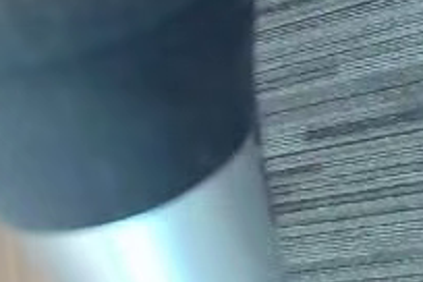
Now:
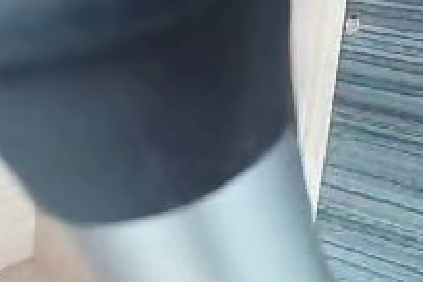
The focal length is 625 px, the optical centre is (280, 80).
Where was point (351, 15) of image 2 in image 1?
hidden
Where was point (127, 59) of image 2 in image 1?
on the gripper
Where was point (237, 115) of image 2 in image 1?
on the gripper
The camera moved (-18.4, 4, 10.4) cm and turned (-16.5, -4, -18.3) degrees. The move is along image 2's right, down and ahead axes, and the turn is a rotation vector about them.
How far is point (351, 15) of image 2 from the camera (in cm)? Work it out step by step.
Match in image 1: hidden, so can't triangulate
Depth by eye: about 64.4 cm
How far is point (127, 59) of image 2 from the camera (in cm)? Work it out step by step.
Match in image 1: it moves with the camera, so can't triangulate
Depth by eye: about 5.7 cm
